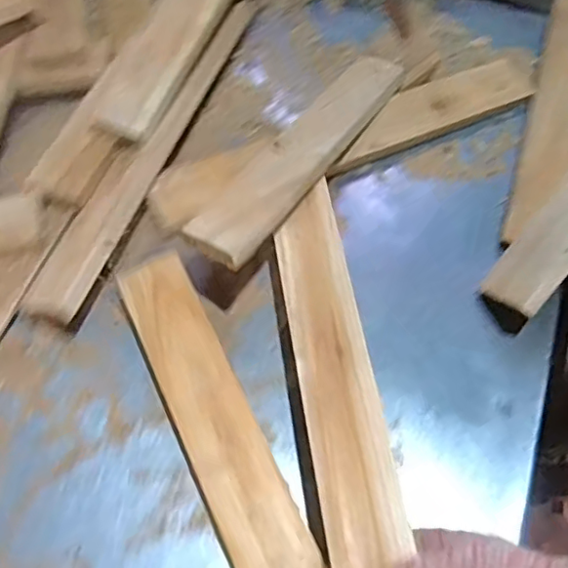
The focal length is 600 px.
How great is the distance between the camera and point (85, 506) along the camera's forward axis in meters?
0.536

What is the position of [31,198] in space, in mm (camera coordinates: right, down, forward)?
(-277, -94, 653)

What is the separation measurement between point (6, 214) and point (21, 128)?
0.444ft

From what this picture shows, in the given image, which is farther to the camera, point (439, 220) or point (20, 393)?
point (439, 220)

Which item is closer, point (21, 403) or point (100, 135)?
point (21, 403)

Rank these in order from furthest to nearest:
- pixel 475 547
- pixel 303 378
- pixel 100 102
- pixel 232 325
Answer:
pixel 100 102 → pixel 232 325 → pixel 303 378 → pixel 475 547

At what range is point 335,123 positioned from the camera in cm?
70.1

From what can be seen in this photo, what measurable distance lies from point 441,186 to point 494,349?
22.4 centimetres

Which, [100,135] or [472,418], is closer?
[472,418]

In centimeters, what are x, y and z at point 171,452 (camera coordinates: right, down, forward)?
(-10.6, 15.9, 56.2)

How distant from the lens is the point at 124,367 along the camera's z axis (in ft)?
1.973

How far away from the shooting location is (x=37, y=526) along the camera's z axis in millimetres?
523

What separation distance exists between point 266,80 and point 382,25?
0.207m

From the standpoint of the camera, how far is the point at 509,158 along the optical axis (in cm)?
76.8

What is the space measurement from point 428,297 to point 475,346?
0.235 feet

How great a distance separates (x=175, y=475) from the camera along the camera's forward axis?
0.550m

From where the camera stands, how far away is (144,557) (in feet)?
1.692

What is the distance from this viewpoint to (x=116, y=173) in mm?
664

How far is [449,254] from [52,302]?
425mm

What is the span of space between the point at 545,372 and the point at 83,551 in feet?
1.545

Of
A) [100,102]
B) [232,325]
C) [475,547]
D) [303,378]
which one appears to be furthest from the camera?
[100,102]

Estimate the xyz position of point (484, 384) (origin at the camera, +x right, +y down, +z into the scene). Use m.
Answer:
(0.202, 0.101, 0.601)

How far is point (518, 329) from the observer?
2.046ft
